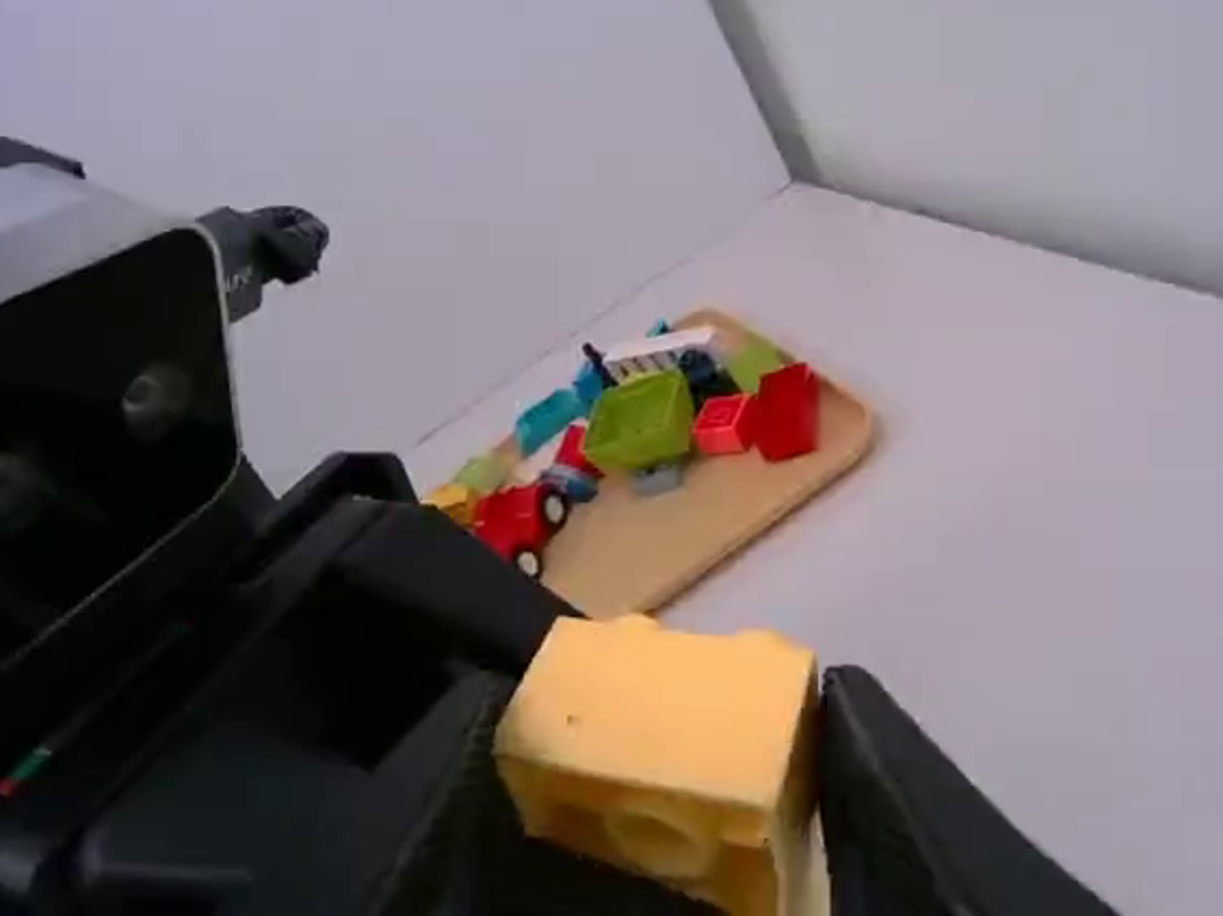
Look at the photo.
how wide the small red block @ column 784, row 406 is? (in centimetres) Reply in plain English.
The physical width of the small red block @ column 784, row 406 comes out to 3.6 centimetres.
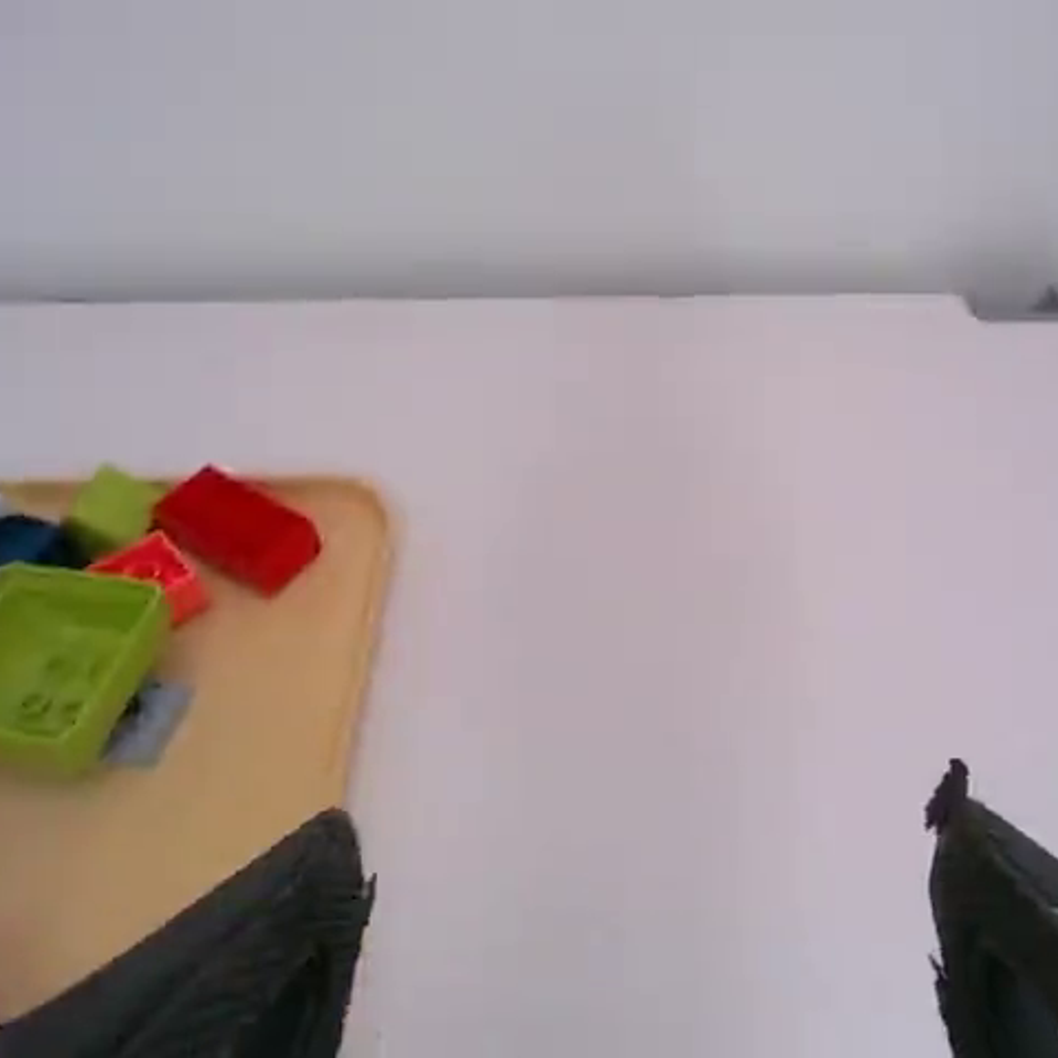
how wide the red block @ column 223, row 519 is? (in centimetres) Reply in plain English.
The physical width of the red block @ column 223, row 519 comes out to 3.6 centimetres.
